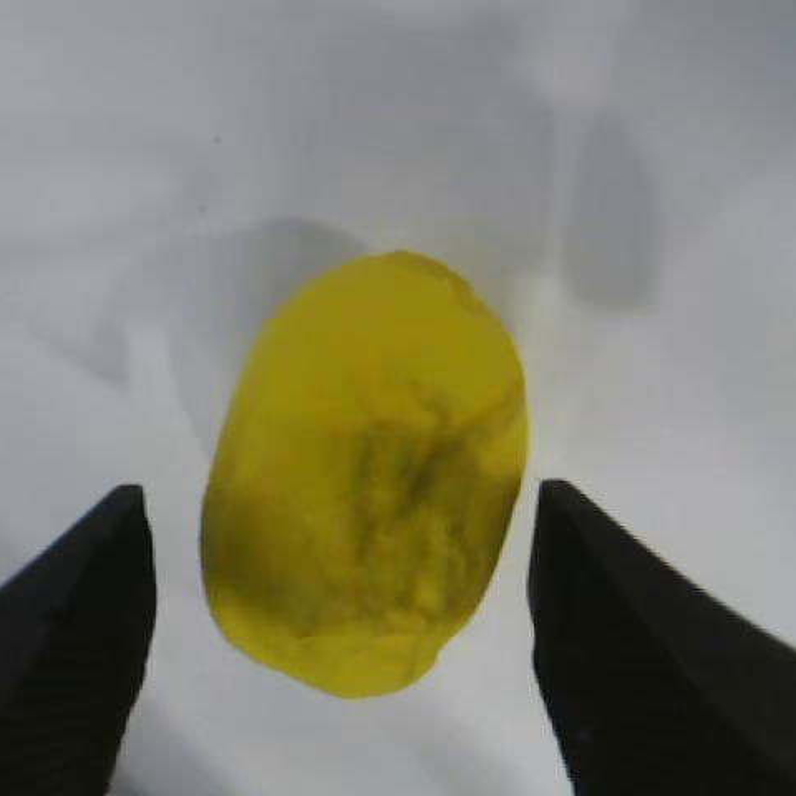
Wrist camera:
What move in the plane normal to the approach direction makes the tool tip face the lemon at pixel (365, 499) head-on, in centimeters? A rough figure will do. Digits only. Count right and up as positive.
0, 1
